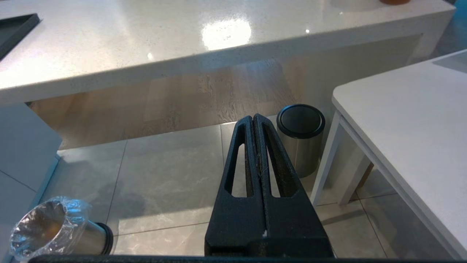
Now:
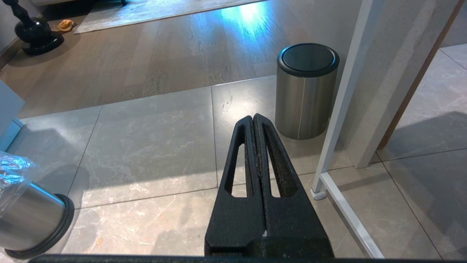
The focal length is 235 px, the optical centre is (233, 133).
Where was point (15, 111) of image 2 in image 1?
[56, 148]
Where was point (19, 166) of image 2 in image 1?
[80, 208]
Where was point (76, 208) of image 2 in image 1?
[115, 235]
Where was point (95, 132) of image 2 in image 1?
[122, 165]
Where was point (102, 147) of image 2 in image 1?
[131, 181]
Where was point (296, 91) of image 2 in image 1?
[291, 145]
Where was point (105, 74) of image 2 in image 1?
[126, 109]
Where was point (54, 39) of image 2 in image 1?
hidden
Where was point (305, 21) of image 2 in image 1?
[302, 60]
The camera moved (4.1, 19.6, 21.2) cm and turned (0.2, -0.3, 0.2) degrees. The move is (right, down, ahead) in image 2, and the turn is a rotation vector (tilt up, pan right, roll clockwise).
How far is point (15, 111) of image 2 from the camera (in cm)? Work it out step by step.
Match in image 1: (56, 148)
Lens distortion: small
With the camera's turn undone = (56, 148) rotated by (-0.2, 0.3, -0.2) degrees = (58, 149)
Disparity in x = 58 − 15 = 43 px
Pixels from centre = 58 − 233 = -175 px
Depth = (focal length × move right − pixels from centre × move ahead) / disparity = (235 × 4.1 − (-175) × 21.2) / 43 = (963.5 − (-3710)) / 43 = 4673.5 / 43 = 108.7 cm
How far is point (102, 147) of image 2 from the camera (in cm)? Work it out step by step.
Match in image 1: (131, 181)
Lens distortion: small
With the camera's turn undone = (131, 181) rotated by (-0.2, 0.3, -0.2) degrees = (133, 182)
Disparity in y = 182 − 147 = 35 px
Pixels from centre = 182 − 133 = 49 px
Depth = (focal length × move down − pixels from centre × move ahead) / disparity = (235 × 19.6 − 49 × 21.2) / 35 = (4606 − 1038.8) / 35 = 3567.2 / 35 = 101.9 cm
